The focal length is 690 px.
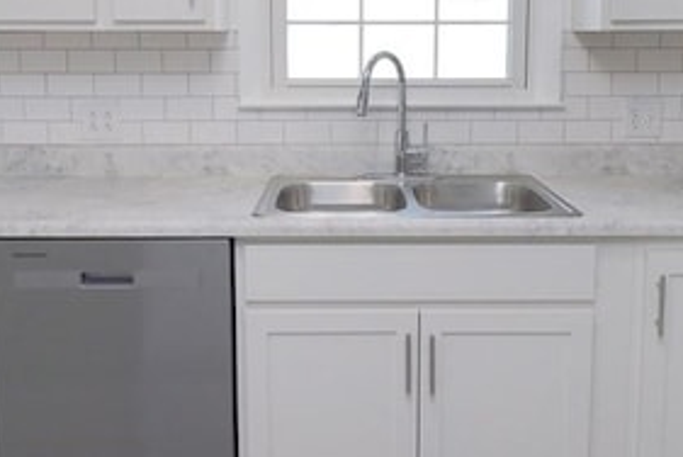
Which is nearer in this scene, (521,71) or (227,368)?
(227,368)

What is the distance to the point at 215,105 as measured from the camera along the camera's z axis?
7.85 ft

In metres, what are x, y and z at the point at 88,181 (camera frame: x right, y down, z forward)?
(-0.85, -0.17, 2.38)

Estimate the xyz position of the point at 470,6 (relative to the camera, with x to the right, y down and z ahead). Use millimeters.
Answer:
(463, -800, 2361)

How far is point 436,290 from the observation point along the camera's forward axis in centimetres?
186

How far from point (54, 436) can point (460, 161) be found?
58.1 inches

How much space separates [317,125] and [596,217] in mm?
1020

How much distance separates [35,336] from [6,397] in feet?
0.63

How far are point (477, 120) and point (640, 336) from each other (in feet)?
2.95

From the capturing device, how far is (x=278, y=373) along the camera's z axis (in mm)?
1944

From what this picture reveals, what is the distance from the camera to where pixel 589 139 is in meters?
2.37

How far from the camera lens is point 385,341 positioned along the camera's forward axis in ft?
6.26

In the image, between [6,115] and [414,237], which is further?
[6,115]

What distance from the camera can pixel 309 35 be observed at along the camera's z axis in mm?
2396

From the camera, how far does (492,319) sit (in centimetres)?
188

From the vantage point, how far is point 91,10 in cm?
205

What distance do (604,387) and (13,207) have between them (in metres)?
1.71

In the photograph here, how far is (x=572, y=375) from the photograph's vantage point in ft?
6.27

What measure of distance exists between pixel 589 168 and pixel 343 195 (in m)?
0.87

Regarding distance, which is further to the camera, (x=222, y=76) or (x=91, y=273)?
(x=222, y=76)

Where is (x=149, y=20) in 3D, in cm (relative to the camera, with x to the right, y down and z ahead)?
(-58, -64, 206)
